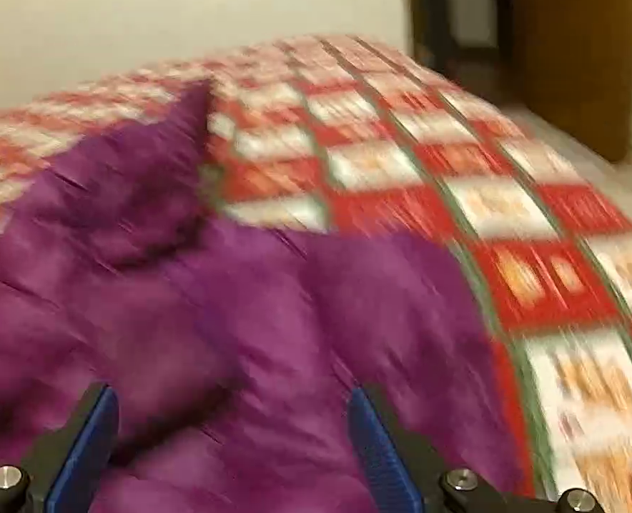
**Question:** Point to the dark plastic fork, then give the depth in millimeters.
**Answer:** not in this picture

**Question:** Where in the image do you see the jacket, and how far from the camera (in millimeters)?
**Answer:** (x=227, y=319), 225 mm

